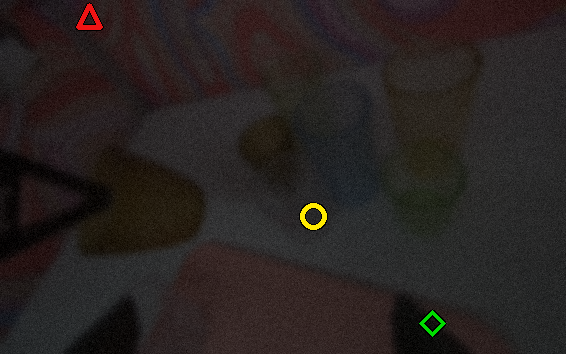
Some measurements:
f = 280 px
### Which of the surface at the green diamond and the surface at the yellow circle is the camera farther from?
The surface at the yellow circle

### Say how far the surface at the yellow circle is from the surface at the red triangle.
Roughly 720 mm

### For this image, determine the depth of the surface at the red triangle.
Roughly 615 mm

